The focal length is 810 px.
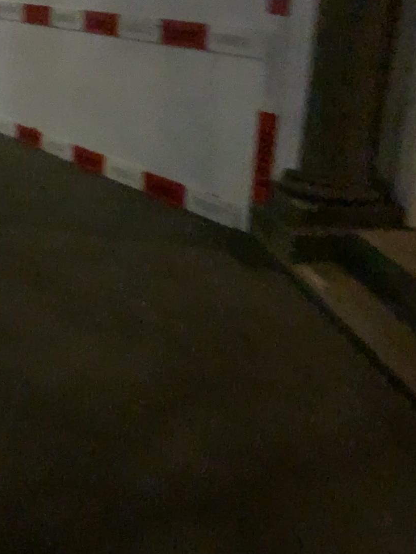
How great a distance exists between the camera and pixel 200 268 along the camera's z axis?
155 inches

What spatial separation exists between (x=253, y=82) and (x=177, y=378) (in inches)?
82.3

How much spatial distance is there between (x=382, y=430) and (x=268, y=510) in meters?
0.58

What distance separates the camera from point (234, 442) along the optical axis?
2.52 meters

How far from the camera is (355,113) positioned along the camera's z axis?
386 centimetres

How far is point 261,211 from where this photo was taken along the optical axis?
168 inches

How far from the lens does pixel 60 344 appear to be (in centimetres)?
309

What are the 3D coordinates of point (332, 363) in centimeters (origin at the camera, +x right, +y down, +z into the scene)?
(47, 32, 305)

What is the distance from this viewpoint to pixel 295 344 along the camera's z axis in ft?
10.5

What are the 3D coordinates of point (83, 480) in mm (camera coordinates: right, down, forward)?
(-344, 559, 2276)

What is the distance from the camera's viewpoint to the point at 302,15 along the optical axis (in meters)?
3.93

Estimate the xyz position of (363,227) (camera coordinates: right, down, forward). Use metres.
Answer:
(0.78, -0.25, 4.02)

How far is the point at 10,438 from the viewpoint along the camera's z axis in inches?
96.3

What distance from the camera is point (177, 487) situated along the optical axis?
2279 mm
